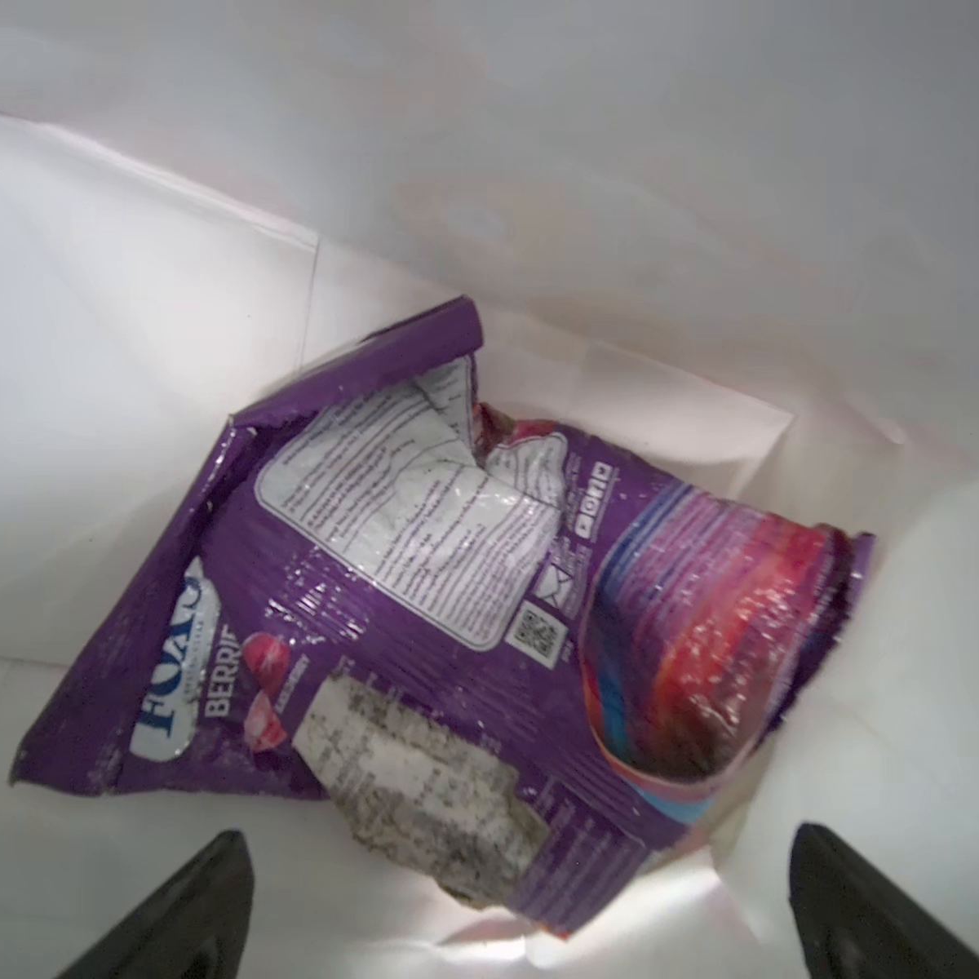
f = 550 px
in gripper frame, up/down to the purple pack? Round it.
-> up by 1 cm
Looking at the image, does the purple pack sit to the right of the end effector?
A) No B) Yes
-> A
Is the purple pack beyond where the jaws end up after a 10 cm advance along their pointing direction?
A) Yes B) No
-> B
